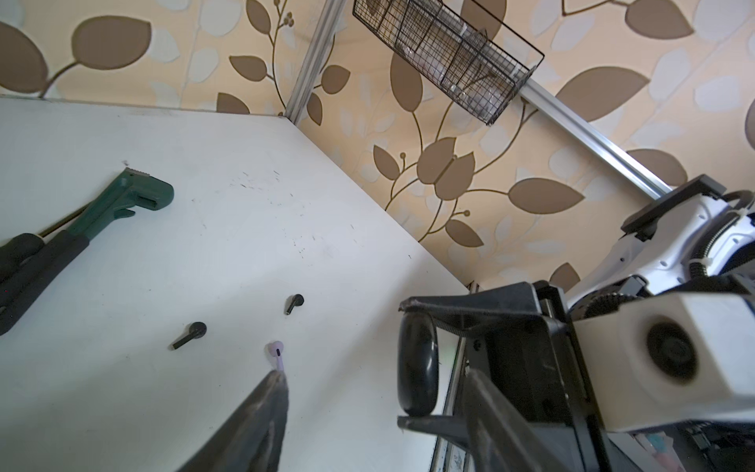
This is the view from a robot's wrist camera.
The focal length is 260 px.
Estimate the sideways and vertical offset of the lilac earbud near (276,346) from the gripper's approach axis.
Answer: Left by 116 millimetres; down by 163 millimetres.
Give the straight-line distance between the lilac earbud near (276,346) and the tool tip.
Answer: About 259 millimetres.
